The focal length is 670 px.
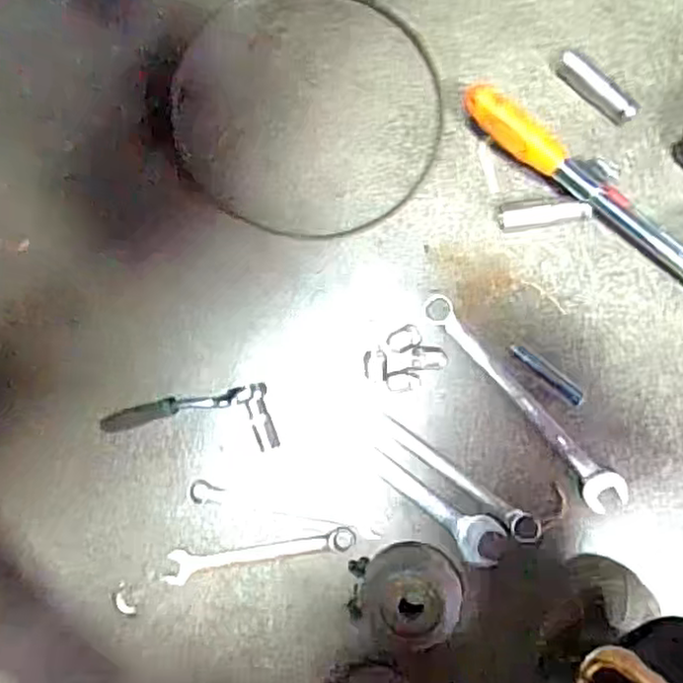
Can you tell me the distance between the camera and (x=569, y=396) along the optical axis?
60.6cm

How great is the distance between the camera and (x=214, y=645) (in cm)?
61.9

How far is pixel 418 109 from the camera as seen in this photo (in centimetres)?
63.0

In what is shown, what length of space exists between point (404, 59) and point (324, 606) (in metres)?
0.51

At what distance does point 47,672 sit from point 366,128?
0.59 metres

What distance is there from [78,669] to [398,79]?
633 millimetres

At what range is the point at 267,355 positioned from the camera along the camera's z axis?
2.072ft

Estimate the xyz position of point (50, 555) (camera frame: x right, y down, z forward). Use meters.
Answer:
(-0.276, 0.203, 0.638)

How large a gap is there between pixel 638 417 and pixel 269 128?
1.421ft

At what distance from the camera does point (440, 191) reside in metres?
0.62

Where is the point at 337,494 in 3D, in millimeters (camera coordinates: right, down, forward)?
(-4, 141, 620)

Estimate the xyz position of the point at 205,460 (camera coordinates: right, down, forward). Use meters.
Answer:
(-0.127, 0.111, 0.627)

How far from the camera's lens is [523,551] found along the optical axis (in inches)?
23.66

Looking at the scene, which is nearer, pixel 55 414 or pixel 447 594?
pixel 447 594

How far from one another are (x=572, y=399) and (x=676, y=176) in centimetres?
22.2

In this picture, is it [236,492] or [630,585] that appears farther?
[236,492]

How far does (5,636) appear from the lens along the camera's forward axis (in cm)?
63.9

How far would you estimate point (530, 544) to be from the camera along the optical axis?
1.931 ft

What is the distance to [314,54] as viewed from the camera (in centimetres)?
64.3

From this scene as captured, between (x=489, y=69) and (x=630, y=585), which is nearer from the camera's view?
(x=630, y=585)

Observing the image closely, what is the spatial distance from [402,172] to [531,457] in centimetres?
28.8
